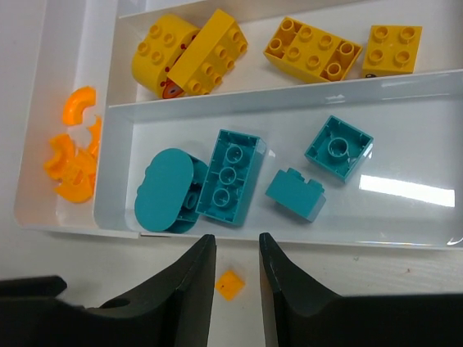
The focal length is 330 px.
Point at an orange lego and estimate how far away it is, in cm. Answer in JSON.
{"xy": [229, 286], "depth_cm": 23.6}
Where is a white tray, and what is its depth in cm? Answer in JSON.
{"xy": [422, 192], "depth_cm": 20.8}
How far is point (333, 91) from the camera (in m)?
0.215
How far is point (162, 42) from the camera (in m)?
0.243
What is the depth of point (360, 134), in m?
0.204
